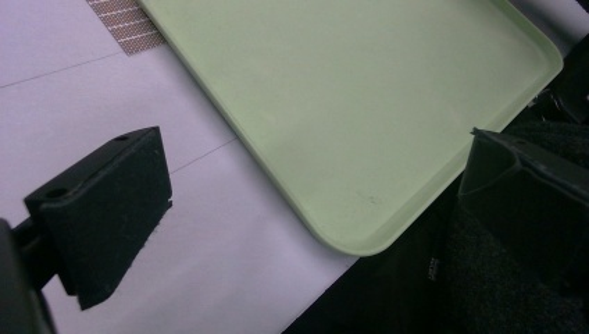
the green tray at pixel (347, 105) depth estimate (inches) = 9.1
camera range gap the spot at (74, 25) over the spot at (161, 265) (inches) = 1.7
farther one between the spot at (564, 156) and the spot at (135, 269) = spot at (564, 156)
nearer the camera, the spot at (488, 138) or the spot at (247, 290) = spot at (488, 138)
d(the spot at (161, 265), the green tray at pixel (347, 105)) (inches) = 6.5
